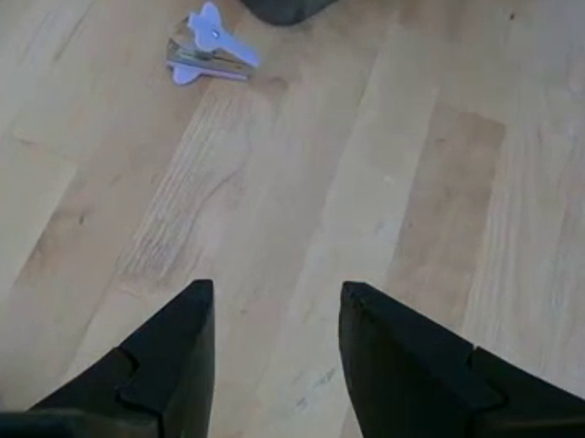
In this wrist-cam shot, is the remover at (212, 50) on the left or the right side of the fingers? I'd say left.
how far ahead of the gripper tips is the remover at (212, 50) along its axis 0.229 m.
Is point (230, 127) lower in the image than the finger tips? No.
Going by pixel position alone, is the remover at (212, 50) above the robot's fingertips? Yes.
